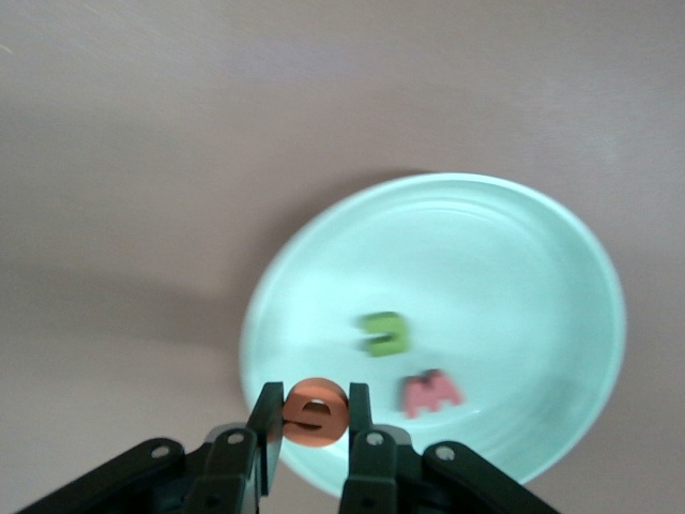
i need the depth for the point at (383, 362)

around 0.237 meters

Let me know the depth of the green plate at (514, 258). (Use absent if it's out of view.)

around 0.221 meters

